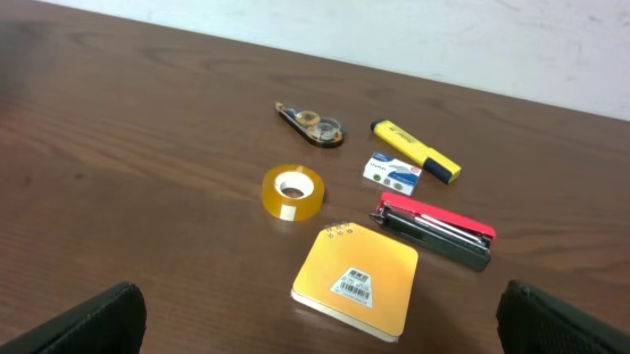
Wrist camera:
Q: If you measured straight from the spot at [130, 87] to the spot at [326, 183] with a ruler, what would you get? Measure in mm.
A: The spot at [130, 87] and the spot at [326, 183] sit about 280 millimeters from each other.
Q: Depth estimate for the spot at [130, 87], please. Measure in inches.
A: The camera sees the spot at [130, 87] at a depth of 17.8 inches.
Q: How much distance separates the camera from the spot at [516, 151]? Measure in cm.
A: From the viewpoint of this photo, the spot at [516, 151] is 45.8 centimeters away.
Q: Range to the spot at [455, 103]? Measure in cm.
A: Measured from the camera, the spot at [455, 103] is 53.9 centimeters away.
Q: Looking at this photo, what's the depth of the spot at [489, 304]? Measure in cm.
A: The depth of the spot at [489, 304] is 28.2 centimeters.
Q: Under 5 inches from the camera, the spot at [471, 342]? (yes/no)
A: no
